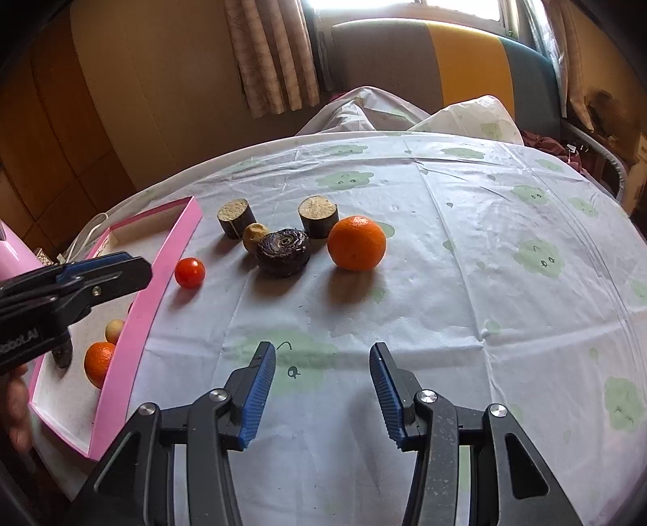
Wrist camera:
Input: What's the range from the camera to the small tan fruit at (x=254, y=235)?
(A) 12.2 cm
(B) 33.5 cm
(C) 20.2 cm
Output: C
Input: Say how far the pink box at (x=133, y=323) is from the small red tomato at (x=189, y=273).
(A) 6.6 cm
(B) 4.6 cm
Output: A
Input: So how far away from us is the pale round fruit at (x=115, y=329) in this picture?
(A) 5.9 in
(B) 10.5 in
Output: A
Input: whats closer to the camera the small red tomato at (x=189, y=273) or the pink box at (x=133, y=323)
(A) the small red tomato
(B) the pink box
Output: B
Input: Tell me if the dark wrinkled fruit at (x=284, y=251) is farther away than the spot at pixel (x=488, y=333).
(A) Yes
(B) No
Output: A
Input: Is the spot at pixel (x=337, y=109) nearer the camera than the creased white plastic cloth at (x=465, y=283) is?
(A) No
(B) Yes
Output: A
